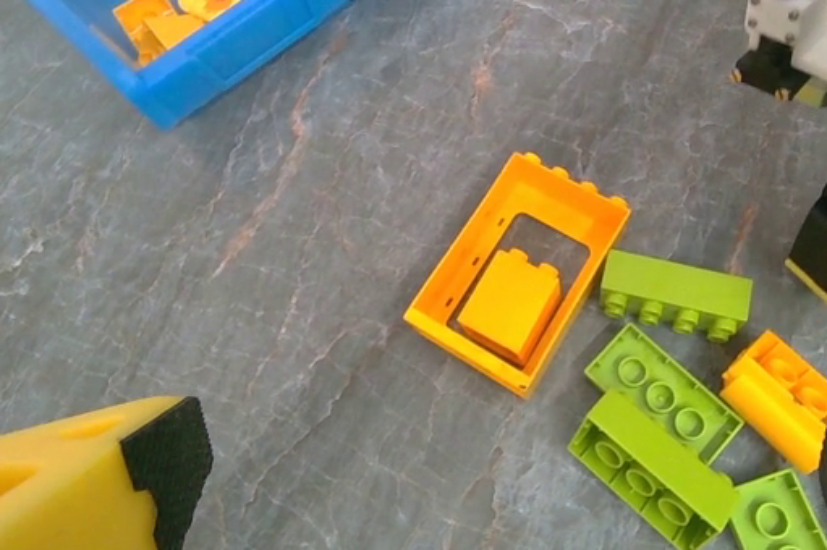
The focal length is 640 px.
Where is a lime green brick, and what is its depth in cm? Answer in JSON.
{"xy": [635, 368], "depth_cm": 28.9}
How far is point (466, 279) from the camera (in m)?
0.309
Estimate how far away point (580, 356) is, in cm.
30.2
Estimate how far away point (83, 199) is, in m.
0.374
